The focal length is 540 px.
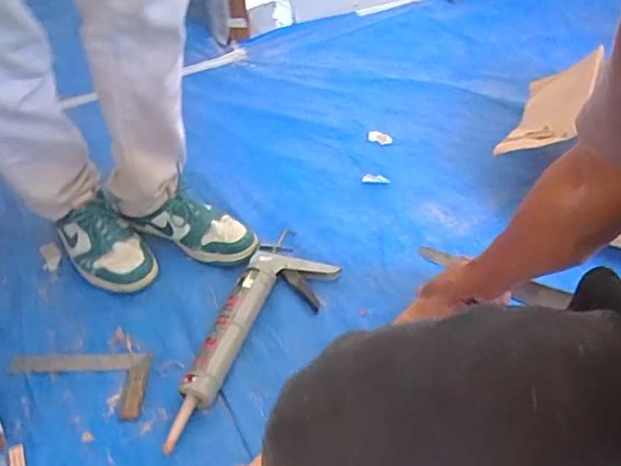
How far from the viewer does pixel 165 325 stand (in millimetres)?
857

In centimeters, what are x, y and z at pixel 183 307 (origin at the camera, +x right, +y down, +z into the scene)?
(-20.1, 11.7, 87.9)

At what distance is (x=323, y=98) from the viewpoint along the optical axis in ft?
4.15

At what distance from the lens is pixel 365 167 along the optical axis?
3.662ft

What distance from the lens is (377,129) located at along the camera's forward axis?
47.12 inches

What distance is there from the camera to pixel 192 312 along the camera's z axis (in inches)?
34.20

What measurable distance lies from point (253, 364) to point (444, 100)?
801mm

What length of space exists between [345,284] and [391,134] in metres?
0.43

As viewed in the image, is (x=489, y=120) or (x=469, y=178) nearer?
(x=469, y=178)

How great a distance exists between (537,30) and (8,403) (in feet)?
4.97

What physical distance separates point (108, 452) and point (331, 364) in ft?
1.88

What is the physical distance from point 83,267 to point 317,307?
1.267 ft

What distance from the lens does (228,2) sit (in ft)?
4.44

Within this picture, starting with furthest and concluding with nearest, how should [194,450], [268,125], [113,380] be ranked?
[268,125]
[113,380]
[194,450]

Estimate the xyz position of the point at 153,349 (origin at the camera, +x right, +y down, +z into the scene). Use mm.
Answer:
(-233, 174, 830)

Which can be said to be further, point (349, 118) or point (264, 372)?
point (349, 118)

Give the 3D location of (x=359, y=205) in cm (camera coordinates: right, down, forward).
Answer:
(9.5, -5.3, 103.9)

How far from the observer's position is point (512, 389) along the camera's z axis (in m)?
0.29

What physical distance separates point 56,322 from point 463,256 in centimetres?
67.4

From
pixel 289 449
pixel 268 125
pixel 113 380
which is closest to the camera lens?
pixel 289 449

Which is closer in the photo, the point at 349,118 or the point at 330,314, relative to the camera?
the point at 330,314

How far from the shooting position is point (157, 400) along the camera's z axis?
2.550ft

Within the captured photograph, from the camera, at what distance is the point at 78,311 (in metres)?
0.87
